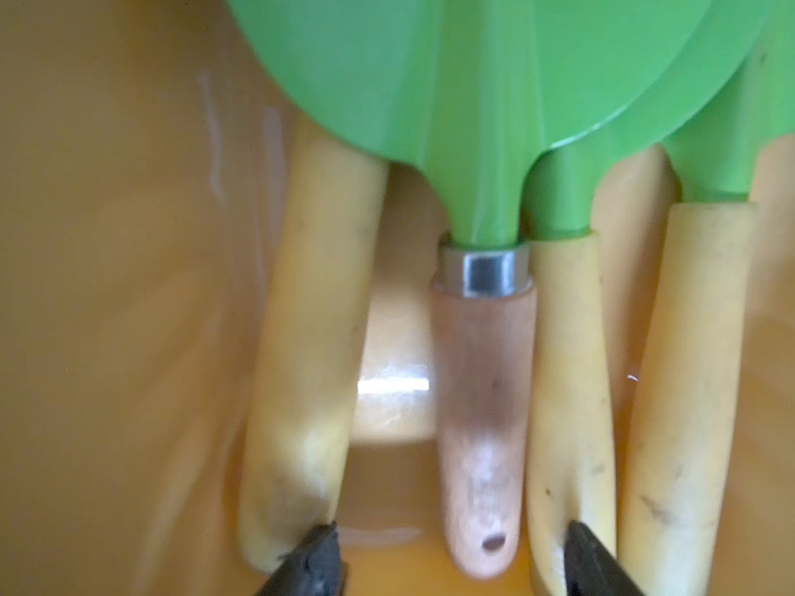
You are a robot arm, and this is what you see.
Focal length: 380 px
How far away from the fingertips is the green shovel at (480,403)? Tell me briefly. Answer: About 4.1 cm straight-line.
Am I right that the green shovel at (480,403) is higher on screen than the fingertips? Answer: Yes.
